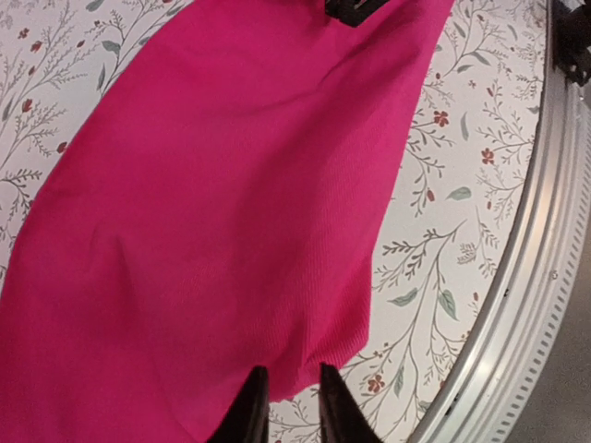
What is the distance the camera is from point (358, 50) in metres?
0.242

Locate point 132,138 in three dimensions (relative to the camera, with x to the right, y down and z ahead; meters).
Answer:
(-0.121, -0.059, 0.212)

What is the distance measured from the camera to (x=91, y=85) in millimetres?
227

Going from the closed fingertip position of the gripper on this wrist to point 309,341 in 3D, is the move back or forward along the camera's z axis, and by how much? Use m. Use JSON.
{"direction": "forward", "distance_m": 0.084}

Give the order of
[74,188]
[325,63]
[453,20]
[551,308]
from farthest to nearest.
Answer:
1. [453,20]
2. [551,308]
3. [325,63]
4. [74,188]

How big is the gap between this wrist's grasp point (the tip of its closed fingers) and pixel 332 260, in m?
0.107

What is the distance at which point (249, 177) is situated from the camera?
0.222m

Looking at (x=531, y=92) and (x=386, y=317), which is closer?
(x=386, y=317)

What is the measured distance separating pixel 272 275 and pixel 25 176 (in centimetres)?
24.0

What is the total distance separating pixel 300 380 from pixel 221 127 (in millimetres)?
181

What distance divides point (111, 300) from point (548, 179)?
444 millimetres

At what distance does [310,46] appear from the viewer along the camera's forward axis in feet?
0.791

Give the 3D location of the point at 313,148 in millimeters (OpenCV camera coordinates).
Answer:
(15, -49, 220)

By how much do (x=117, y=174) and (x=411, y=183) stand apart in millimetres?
235

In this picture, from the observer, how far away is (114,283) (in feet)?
0.654

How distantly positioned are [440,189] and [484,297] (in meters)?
0.112

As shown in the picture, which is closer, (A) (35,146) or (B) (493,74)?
(A) (35,146)

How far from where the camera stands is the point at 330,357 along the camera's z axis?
6.97 inches

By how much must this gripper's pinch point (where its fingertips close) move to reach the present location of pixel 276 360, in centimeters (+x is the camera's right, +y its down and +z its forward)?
(-1.0, 3.5, 8.5)

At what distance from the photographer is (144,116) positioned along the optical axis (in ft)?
0.704

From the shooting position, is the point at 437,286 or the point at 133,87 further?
the point at 437,286

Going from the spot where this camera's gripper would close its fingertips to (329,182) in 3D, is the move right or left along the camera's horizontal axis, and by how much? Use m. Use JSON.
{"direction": "right", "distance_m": 0.024}

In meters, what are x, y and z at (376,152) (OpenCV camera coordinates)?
(0.060, -0.046, 0.218)

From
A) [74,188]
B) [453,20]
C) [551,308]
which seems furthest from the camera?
[453,20]

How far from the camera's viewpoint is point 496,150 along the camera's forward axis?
0.271m

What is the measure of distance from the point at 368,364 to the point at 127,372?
7.38 inches

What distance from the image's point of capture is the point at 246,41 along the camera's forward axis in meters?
0.233
